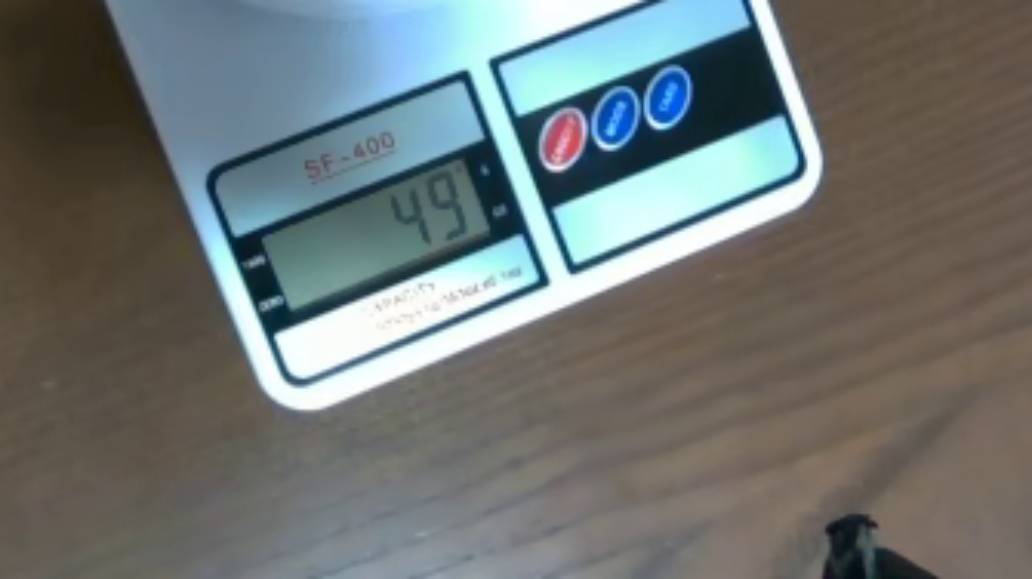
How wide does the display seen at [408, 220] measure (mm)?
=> About 19 mm.
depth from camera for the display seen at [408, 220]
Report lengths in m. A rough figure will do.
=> 0.24 m or so.
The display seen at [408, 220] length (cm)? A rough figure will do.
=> close to 5 cm
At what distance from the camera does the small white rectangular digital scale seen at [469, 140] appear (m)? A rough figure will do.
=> It's 0.25 m away.
